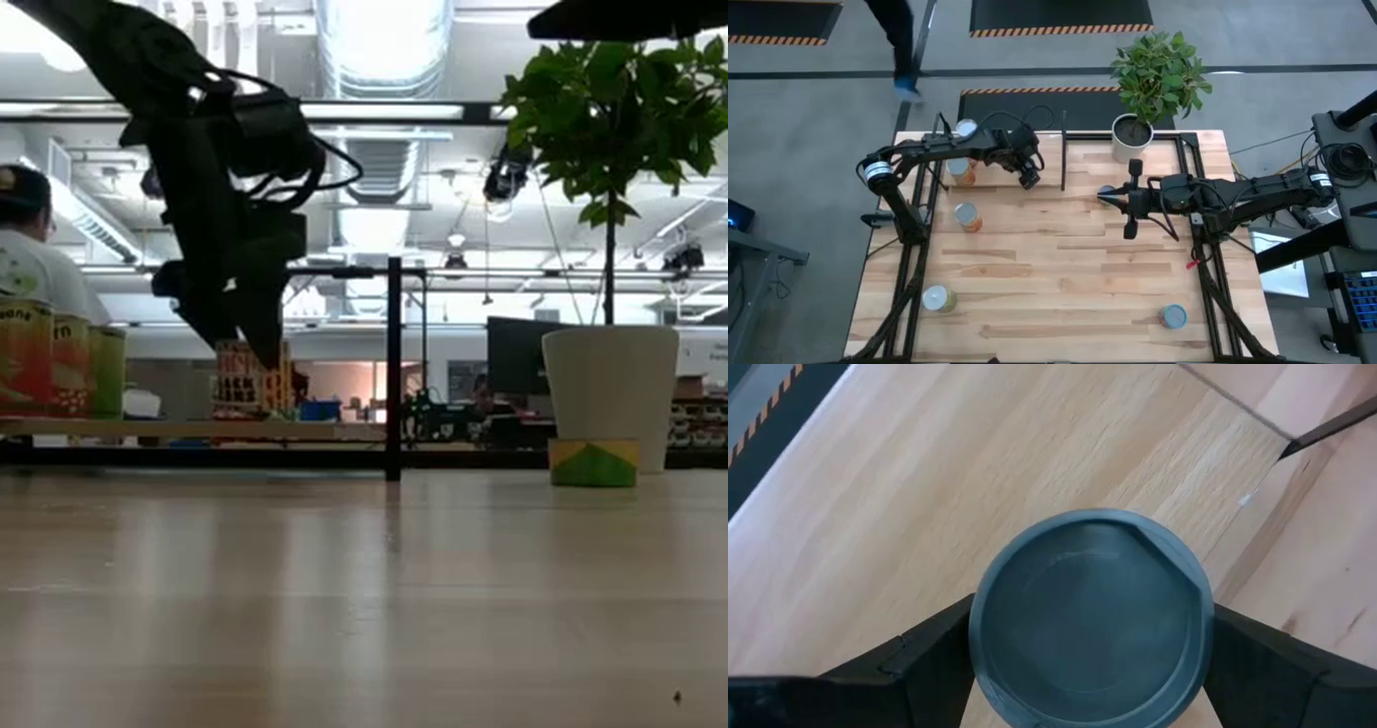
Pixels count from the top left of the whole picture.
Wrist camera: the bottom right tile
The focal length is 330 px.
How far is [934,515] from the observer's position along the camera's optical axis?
0.162 meters

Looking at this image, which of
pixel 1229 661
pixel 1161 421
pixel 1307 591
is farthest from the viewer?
pixel 1307 591

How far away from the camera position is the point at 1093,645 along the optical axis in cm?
9.2

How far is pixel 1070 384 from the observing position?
0.534 feet

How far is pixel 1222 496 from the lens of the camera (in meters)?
0.157

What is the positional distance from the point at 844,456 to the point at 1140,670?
167 millimetres

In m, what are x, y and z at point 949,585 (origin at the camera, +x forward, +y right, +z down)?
(0.159, -0.050, 0.019)

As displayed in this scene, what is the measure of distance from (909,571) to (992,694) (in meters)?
0.095

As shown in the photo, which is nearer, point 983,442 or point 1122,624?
point 1122,624

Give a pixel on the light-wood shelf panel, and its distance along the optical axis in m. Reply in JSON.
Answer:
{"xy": [908, 495], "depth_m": 0.163}

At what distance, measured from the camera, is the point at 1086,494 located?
15.9cm

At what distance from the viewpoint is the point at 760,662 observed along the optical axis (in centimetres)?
16.1

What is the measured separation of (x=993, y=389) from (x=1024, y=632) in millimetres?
126

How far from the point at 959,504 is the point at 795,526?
0.272ft

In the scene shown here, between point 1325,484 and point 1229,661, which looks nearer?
point 1229,661

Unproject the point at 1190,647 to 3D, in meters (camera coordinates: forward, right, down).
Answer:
(0.090, 0.038, 0.028)

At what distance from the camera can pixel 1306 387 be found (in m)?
0.203

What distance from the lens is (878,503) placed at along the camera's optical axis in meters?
0.163
